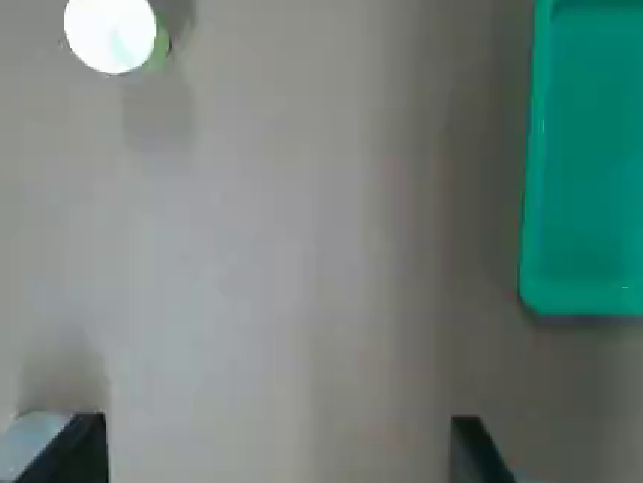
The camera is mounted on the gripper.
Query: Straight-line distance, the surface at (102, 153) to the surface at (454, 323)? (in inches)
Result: 15.8 inches
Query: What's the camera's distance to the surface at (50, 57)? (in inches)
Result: 22.0 inches
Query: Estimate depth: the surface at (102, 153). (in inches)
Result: 22.8 inches
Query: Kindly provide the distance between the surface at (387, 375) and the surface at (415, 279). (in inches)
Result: 4.3 inches
